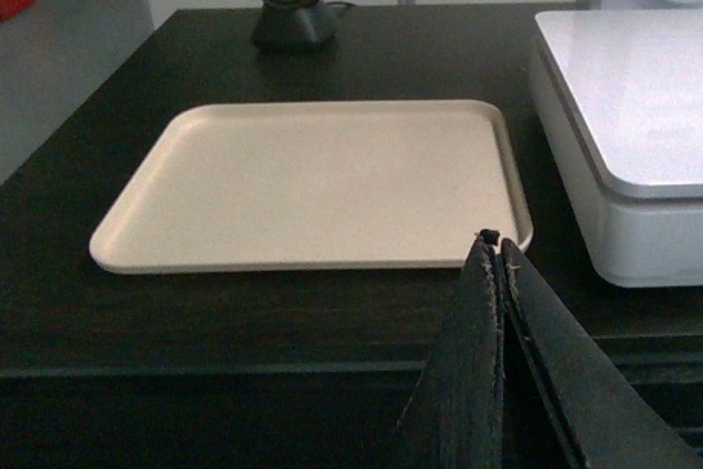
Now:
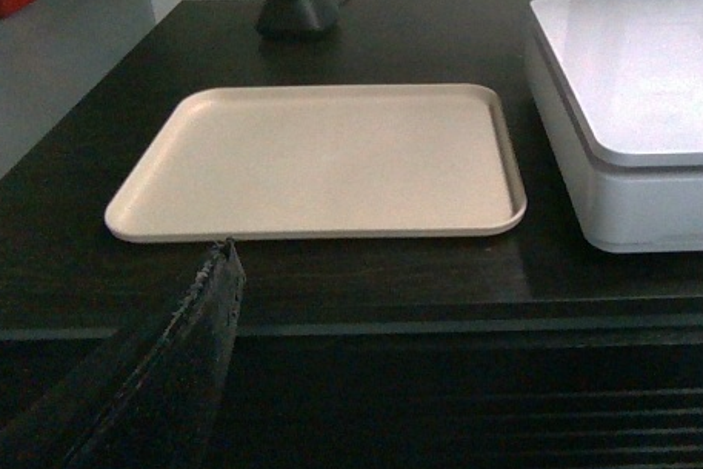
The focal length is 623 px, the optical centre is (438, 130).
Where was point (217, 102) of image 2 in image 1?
[210, 119]
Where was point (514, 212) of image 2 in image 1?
[520, 241]
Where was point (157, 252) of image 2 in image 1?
[145, 285]
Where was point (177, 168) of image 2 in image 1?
[168, 191]
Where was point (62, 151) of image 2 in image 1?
[48, 173]
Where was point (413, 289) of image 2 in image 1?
[413, 326]
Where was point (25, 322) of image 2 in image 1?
[2, 362]
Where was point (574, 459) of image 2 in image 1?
out of view
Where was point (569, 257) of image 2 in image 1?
[578, 290]
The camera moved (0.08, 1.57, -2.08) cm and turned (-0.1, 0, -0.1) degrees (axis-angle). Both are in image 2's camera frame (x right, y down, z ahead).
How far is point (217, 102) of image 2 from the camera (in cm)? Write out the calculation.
In image 1: (210, 119)
Lens distortion: small
Without the rotation = (210, 119) rotated by (0.1, 0, 0.1) degrees = (210, 118)
Shift in y = 118 - 102 = 16 px
Pixels from centre = 118 - 130 = -12 px
Depth = (focal length · move down - pixels from centre · move ahead) / shift = (623 · 1.57 - (-12) · (-2.08)) / 16 = (978.11 - 24.96) / 16 = 953.15 / 16 = 59.6 cm
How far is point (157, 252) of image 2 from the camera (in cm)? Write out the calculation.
In image 1: (145, 285)
Lens distortion: small
Without the rotation = (145, 285) rotated by (0.1, 0, 0.1) degrees = (145, 283)
Shift in y = 283 - 252 = 31 px
Pixels from centre = 283 - 130 = 153 px
Depth = (focal length · move down - pixels from centre · move ahead) / shift = (623 · 1.57 - 153 · (-2.08)) / 31 = (978.11 - (-318.24)) / 31 = 1296.35 / 31 = 41.8 cm
